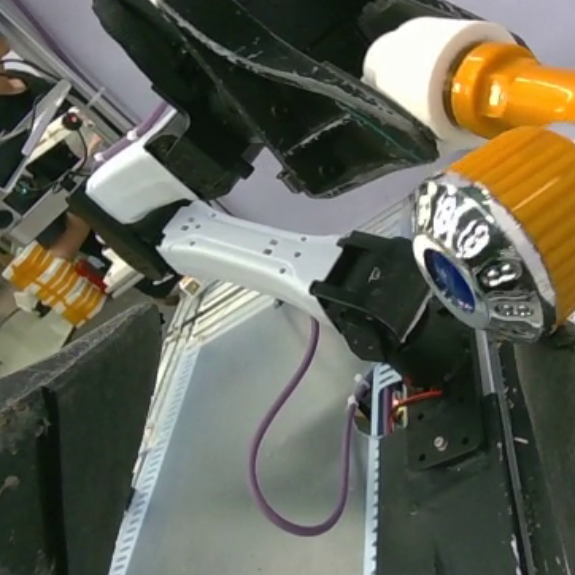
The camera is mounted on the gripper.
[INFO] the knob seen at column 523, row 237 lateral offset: right by 0.031 meters
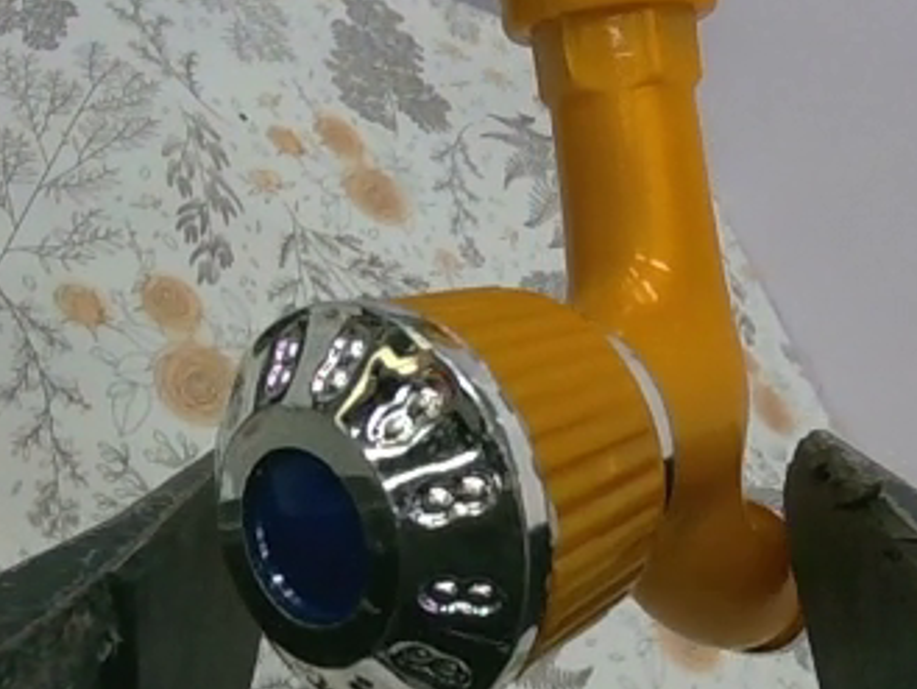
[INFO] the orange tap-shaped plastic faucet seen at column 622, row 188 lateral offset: right by 0.011 meters
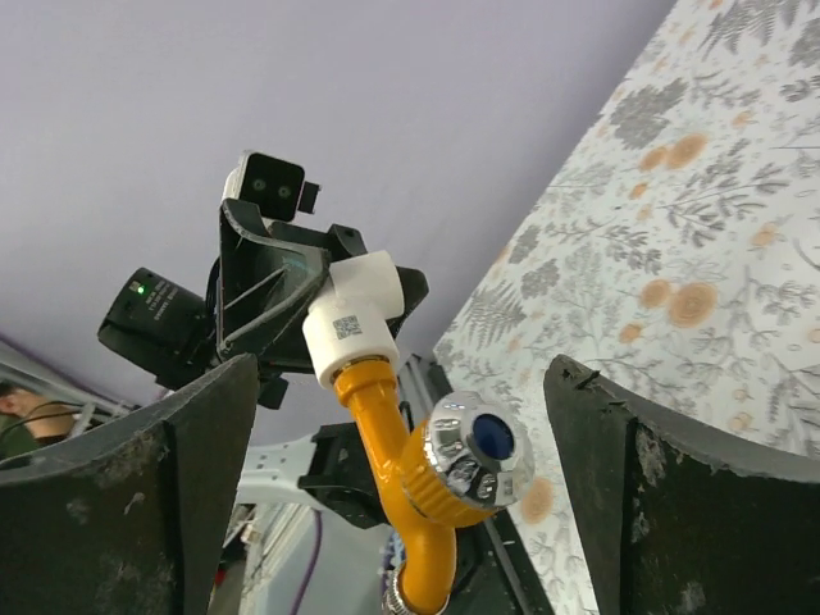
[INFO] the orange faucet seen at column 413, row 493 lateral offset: right by 0.003 meters
